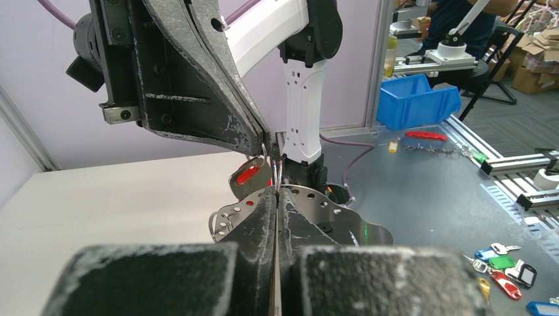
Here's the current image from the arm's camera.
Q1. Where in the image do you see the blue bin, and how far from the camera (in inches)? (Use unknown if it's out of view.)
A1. [422, 99], 32.7 inches

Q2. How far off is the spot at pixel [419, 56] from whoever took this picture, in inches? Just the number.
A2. 52.5

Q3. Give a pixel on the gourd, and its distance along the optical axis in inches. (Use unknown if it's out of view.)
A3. unknown

